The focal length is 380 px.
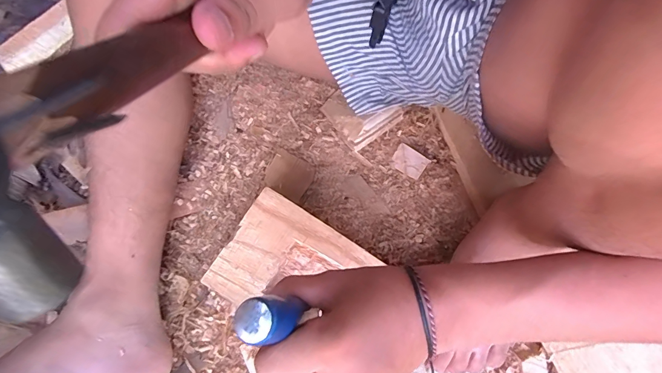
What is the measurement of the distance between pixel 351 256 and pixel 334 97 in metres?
0.190

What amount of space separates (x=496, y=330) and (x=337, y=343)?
0.098 meters

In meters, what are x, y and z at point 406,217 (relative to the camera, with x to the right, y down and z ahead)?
(0.090, 0.036, 0.447)

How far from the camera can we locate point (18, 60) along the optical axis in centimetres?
41.3

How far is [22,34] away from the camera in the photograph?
411mm

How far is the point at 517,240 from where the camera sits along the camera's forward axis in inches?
12.11

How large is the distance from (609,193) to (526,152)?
0.182 m

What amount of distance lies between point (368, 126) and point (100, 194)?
0.283 meters

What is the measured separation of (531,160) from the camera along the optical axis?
33.4 cm

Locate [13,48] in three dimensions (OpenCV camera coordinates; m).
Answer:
(-0.343, -0.149, 0.408)

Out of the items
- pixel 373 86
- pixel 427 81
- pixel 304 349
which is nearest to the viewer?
pixel 304 349

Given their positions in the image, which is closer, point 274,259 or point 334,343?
point 334,343

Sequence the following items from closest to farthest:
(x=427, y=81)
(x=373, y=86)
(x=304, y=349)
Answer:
(x=304, y=349), (x=427, y=81), (x=373, y=86)

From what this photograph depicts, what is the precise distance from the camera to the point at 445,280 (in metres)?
0.232

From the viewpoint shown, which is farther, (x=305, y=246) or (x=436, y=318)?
(x=305, y=246)

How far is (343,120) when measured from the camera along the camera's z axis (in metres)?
0.434

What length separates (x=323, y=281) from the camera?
248 mm

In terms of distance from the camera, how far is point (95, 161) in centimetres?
36.3

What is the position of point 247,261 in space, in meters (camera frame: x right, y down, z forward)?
(-0.083, 0.074, 0.375)

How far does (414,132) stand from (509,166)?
13.8cm

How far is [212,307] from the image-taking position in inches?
16.65

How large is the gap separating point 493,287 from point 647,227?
8.9 cm

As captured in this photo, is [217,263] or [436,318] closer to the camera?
[436,318]
